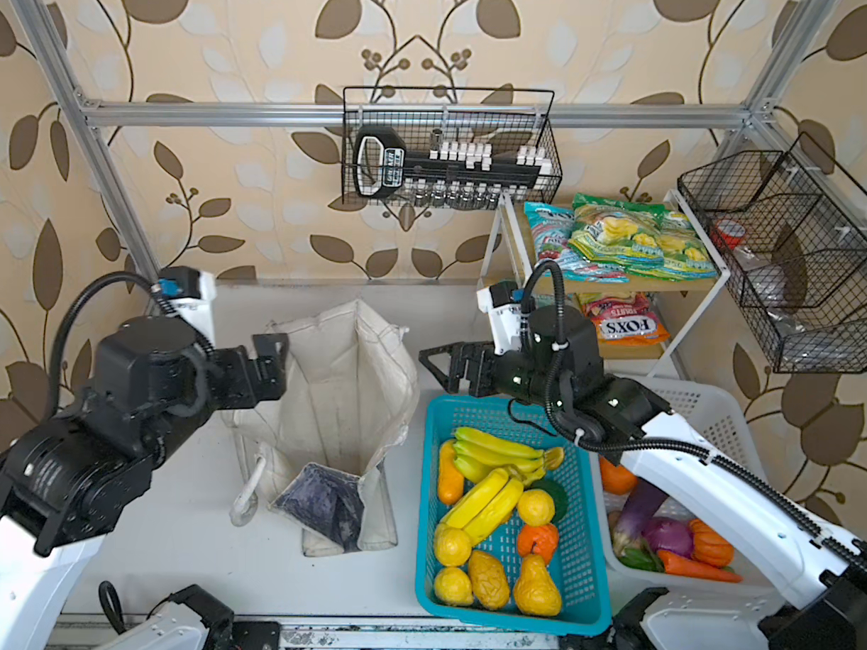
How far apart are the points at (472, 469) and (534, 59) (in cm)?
69.8
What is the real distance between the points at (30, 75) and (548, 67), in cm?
87.1
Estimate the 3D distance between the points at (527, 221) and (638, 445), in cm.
42.5
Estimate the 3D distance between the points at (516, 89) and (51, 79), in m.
0.791
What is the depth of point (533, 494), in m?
0.802
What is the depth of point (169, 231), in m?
1.169
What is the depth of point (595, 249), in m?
0.754
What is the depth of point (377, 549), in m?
0.845
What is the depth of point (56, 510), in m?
0.350
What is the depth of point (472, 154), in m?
0.833
